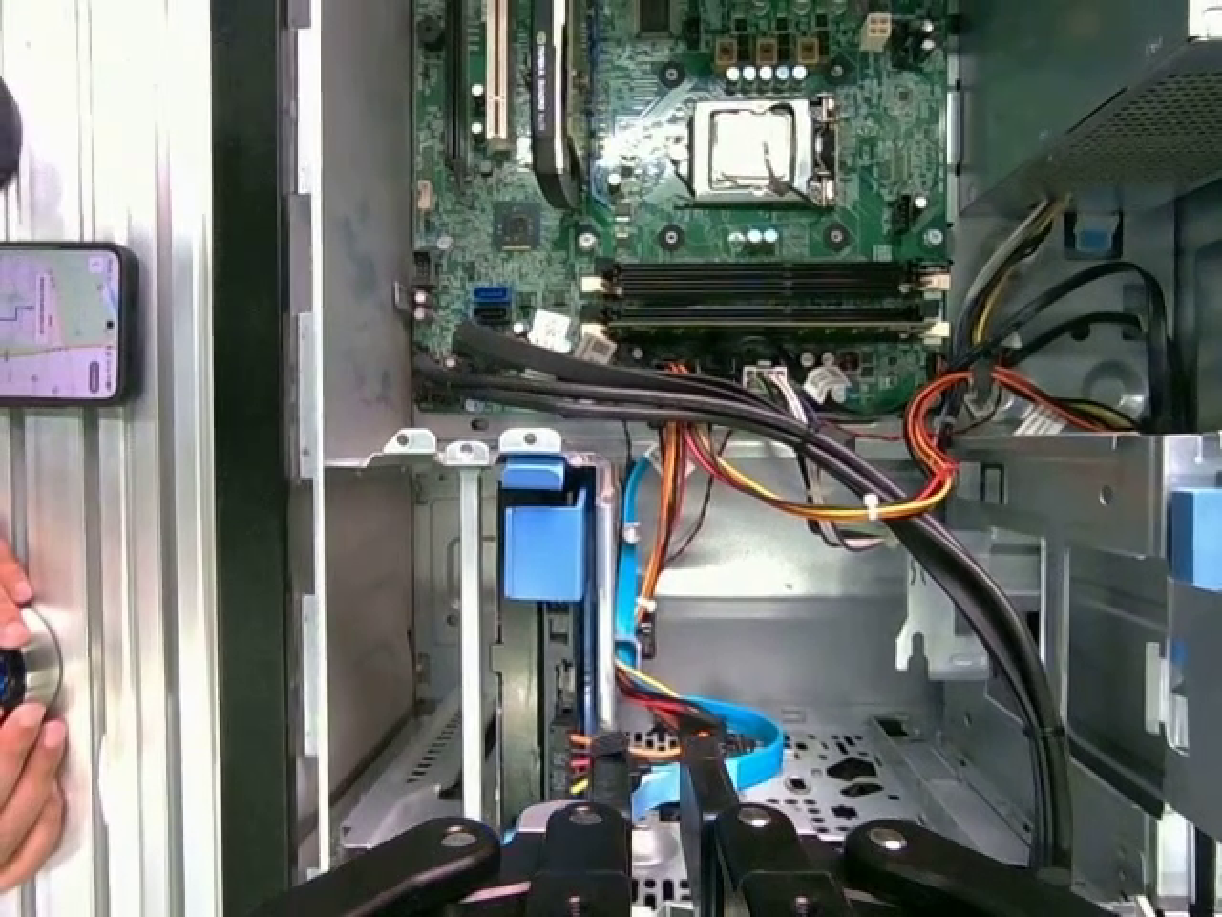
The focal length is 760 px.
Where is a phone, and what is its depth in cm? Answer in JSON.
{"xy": [69, 295], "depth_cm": 36.4}
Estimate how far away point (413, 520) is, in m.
0.367
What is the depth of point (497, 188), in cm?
34.9
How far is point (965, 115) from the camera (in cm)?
34.3
